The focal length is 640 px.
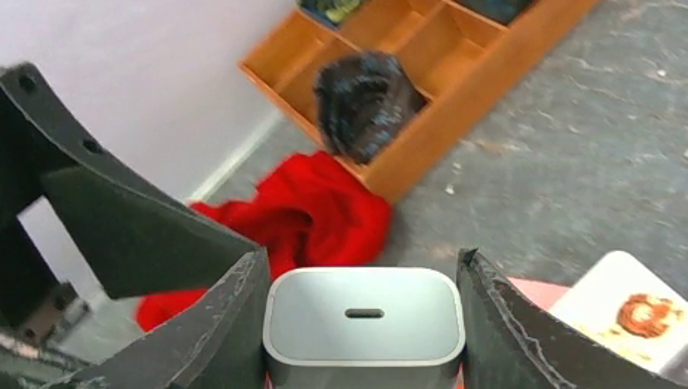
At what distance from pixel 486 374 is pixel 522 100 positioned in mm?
459

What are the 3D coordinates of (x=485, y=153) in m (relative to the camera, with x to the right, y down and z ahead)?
(0.117, -0.034, 0.524)

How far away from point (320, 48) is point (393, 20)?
0.269 ft

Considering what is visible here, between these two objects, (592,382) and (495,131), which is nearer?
(592,382)

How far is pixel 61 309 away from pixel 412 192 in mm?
332

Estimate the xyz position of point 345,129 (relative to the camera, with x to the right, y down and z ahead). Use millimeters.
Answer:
(2, -55, 545)

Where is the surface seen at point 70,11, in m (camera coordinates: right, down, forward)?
(-0.252, -0.170, 0.603)

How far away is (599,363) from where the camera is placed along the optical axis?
83 millimetres

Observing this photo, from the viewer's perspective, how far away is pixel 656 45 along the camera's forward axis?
1.627ft

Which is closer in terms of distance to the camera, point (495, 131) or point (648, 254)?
point (648, 254)

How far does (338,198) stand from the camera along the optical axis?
1.731ft

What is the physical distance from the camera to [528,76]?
545 mm

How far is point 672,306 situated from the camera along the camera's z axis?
303 mm

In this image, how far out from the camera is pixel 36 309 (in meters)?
0.250

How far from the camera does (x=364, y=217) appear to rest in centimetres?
50.5

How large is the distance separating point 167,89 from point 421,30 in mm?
281

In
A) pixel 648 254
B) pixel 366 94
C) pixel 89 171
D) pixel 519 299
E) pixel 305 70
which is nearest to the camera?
pixel 519 299

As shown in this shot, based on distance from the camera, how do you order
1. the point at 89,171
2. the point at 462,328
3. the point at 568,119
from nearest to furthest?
the point at 462,328 → the point at 89,171 → the point at 568,119

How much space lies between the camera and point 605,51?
20.40 inches

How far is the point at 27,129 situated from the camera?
9.33 inches

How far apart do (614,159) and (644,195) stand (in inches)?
1.52

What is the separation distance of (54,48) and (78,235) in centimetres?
42.2

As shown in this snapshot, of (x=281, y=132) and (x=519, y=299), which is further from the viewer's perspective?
(x=281, y=132)
